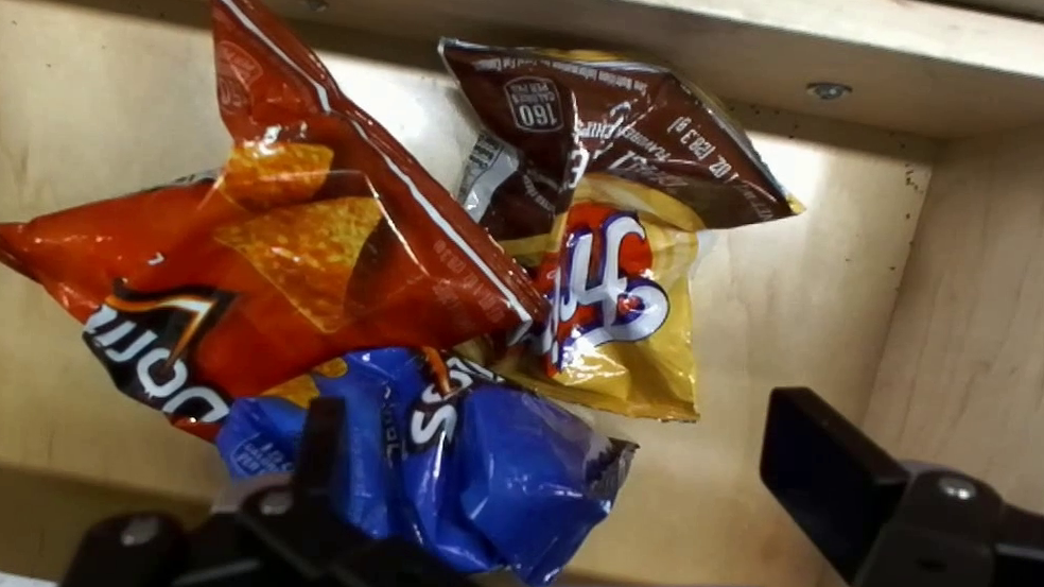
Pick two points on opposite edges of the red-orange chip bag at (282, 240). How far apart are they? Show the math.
Actual size ~ 10.3 cm
Opposite edges: (126, 393), (389, 136)
Apparent size = sqrt((389 - 126)**2 + (393 - 136)**2) = 368 px
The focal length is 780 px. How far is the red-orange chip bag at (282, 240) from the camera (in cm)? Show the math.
Distance = focal length * actual size / apparent size = 780 * 10.3 / 368 = 21.8 cm
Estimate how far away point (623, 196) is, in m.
0.249
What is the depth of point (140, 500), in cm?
30.7
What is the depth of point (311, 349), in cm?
21.7
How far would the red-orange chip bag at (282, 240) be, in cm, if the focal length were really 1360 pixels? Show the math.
Distance = focal length * actual size / apparent size = 1360 * 10.3 / 368 = 38.1 cm
